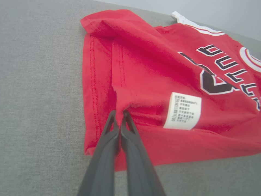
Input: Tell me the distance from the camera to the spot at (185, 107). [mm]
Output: 107
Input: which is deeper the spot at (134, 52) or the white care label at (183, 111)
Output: spot at (134, 52)
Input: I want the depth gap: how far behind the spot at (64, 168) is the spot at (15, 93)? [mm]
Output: 24
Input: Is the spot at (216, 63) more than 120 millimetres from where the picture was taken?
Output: yes
